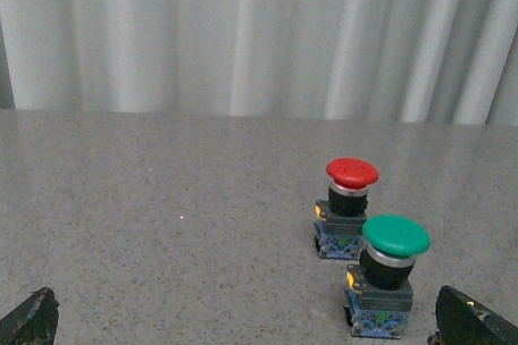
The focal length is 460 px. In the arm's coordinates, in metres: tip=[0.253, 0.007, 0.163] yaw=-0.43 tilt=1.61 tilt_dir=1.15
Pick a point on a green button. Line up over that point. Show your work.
Green button: pixel (394, 235)
Where the gripper would land: below the image
Gap right in the image: about 0.106 m
Gap up in the image: about 0.140 m
Image right, in the arm's axes = (cos(yaw), sin(yaw)) = (cos(-0.43), sin(-0.43)) = (0.909, -0.417)
Image up, in the arm's axes = (-sin(yaw), cos(yaw)) = (0.417, 0.909)
Move = gap right * image right + gap up * image up = 0.106 * (0.909, -0.417) + 0.140 * (0.417, 0.909) = (0.155, 0.083) m
Target = tip + move = (0.253, 0.007) + (0.155, 0.083) = (0.408, 0.090) m
Length of the move = sqrt(0.155^2 + 0.083^2) = 0.176 m
Lined up before the move (within 0.02 m)? 0.176 >= 0.02, so no
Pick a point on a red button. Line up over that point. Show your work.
Red button: pixel (351, 173)
Where the gripper would land: below the image
Gap right in the image: about 0.108 m
Gap up in the image: about 0.229 m
Image right, in the arm's axes = (cos(yaw), sin(yaw)) = (cos(-0.43), sin(-0.43)) = (0.909, -0.417)
Image up, in the arm's axes = (-sin(yaw), cos(yaw)) = (0.417, 0.909)
Move = gap right * image right + gap up * image up = 0.108 * (0.909, -0.417) + 0.229 * (0.417, 0.909) = (0.194, 0.163) m
Target = tip + move = (0.253, 0.007) + (0.194, 0.163) = (0.447, 0.170) m
Length of the move = sqrt(0.194^2 + 0.163^2) = 0.253 m
Lined up before the move (within 0.02 m)? 0.253 >= 0.02, so no
